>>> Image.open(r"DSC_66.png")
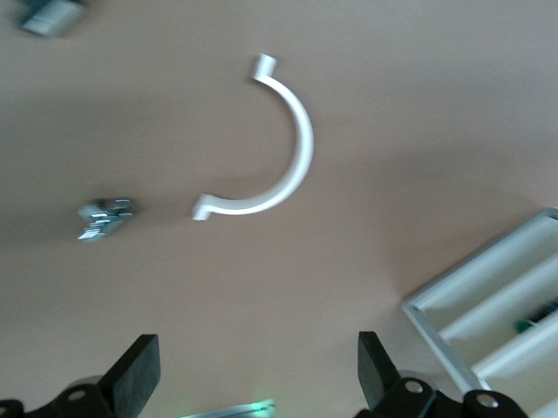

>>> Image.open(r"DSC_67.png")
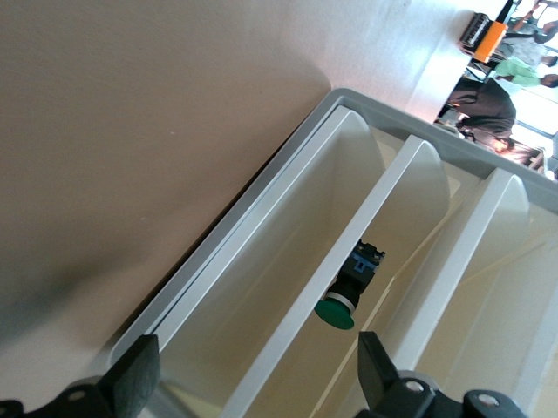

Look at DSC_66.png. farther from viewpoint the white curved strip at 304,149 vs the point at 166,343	The point at 166,343
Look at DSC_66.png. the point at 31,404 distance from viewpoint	0.485 m
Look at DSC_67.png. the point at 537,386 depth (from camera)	0.218 m
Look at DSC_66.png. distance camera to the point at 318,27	0.347 m
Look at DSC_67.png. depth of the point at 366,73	0.347 m
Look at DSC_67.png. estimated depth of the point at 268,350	0.191 m
